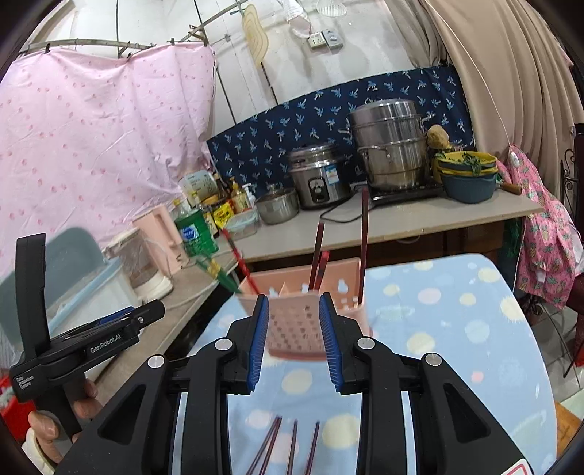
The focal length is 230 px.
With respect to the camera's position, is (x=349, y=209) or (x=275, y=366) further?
(x=349, y=209)

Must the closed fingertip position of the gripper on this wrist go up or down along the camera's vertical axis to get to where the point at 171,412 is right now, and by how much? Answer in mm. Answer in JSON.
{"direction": "down", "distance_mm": 19}

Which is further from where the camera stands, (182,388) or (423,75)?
(423,75)

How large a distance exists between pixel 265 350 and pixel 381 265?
1.640ft

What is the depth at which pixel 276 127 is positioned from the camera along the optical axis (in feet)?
3.462

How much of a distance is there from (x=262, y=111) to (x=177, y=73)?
54.7 centimetres

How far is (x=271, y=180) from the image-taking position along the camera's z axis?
1.248 meters

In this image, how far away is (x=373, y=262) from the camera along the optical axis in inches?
28.41

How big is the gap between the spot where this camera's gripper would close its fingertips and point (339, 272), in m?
0.206

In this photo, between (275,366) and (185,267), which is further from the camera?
(185,267)

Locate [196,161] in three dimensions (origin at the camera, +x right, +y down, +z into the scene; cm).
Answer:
(-54.6, -47.5, 113.7)

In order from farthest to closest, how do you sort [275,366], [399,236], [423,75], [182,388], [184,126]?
[184,126] > [423,75] > [399,236] > [275,366] > [182,388]

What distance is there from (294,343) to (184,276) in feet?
1.667

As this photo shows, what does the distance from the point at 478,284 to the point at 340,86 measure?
1.005 meters

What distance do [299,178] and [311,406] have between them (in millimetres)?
807

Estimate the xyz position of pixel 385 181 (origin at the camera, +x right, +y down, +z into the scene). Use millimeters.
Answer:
(325, -227, 734)

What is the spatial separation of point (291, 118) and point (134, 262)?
95.2 centimetres

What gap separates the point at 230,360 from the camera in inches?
2.83

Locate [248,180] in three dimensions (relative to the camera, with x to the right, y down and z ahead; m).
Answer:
(-0.267, -0.382, 1.278)

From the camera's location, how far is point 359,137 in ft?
2.357

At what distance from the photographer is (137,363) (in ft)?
1.118

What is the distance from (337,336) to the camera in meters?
0.084

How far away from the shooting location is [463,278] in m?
0.360

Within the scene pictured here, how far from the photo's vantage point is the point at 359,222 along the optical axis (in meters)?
0.699

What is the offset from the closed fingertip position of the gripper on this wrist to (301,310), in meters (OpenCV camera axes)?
(0.010, 0.050, 0.165)

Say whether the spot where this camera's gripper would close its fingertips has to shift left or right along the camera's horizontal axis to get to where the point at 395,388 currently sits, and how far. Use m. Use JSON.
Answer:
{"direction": "right", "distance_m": 0.030}

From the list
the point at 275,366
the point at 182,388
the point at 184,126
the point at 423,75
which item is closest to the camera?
the point at 182,388
